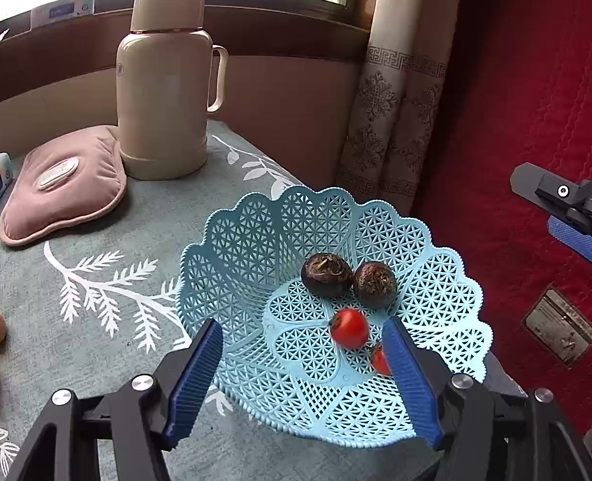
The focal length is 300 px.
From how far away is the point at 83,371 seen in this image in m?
0.155

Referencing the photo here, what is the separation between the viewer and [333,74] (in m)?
0.752

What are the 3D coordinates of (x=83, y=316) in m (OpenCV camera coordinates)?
(-0.165, 0.058, 0.185)

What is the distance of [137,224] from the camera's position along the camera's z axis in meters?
0.270

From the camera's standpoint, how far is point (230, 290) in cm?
21.2

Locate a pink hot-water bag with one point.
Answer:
(62, 186)

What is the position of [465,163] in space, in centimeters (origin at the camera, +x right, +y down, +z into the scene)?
(53.7, -24.6, 82.5)

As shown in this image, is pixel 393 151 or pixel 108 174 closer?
pixel 108 174

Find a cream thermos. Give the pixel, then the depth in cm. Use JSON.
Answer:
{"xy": [164, 84], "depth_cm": 27.9}

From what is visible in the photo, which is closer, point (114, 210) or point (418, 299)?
point (418, 299)

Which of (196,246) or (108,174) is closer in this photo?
(196,246)

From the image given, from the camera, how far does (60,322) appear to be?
0.175 m

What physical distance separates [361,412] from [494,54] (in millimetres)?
1003

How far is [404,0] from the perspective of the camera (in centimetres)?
56.2

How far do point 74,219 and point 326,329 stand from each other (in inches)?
10.26

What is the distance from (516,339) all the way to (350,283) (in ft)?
3.039

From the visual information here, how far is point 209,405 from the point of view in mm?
162

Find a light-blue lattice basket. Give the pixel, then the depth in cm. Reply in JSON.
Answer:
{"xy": [256, 240], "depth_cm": 24.6}

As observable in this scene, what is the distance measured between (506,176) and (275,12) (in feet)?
2.545

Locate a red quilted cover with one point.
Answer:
(573, 93)

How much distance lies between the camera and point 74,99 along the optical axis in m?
0.395
